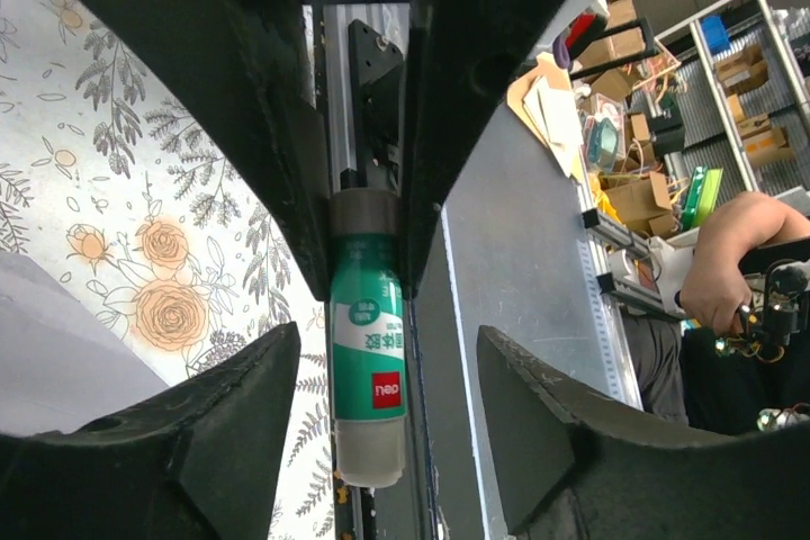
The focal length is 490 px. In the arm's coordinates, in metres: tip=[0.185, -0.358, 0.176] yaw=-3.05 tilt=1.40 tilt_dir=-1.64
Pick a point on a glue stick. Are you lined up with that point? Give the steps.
Glue stick: at (369, 410)
Where the gripper would land if lowered straight down: (174, 409)
Error right in the picture ≈ -0.014 m (as if seen from straight overhead; perspective puts the point's pixel right of the landing spot)
Error up in the picture ≈ -0.026 m
Picture right, in the arm's axes = (cos(yaw), sin(yaw)) = (cos(-3.05), sin(-3.05)) = (-0.996, -0.091)
Picture up, in the arm's axes = (-sin(yaw), cos(yaw)) = (0.091, -0.996)
Move = error right × picture right + error up × picture up = -0.014 × (-0.996, -0.091) + (-0.026) × (0.091, -0.996) = (0.012, 0.027) m
New position = tip + move = (0.185, -0.358) + (0.012, 0.027) = (0.197, -0.331) m
Distance to move = √(0.012² + 0.027²) = 0.030 m
Lined up (within 0.02 m)? 0.030 ≥ 0.02, so no
